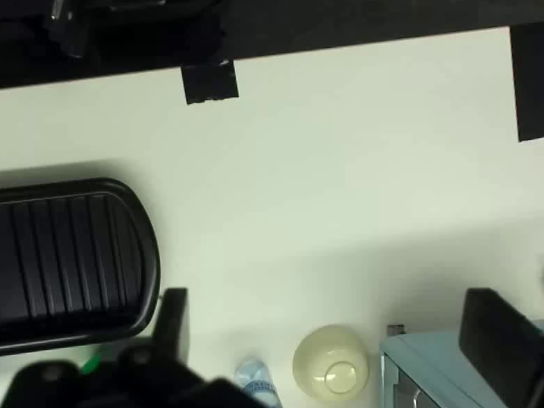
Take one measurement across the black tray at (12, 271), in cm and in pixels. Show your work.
True size ≈ 15.1 cm
Edge pixels: (3, 190), (21, 352)
Apparent size = √((21 - 3)² + (352 - 190)²) = 163 px
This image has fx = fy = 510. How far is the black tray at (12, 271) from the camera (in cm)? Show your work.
Depth = focal length · true size / apparent size = 510 · 15.1 / 163 = 47.2 cm
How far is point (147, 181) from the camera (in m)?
0.489
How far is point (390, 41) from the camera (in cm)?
48.9
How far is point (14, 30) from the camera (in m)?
0.460
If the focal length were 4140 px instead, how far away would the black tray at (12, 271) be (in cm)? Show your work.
Depth = focal length · true size / apparent size = 4140 · 15.1 / 163 = 383.5 cm
